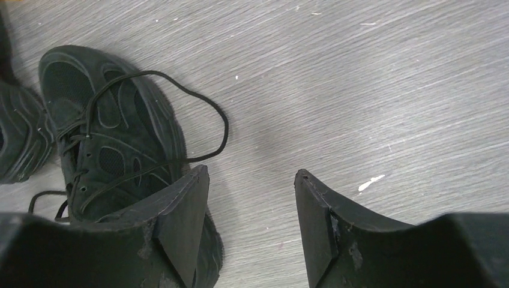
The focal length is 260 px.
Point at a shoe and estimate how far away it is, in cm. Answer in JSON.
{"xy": [120, 144], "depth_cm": 22.0}
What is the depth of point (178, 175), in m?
0.264
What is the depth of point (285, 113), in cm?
25.5
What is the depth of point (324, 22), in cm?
24.1
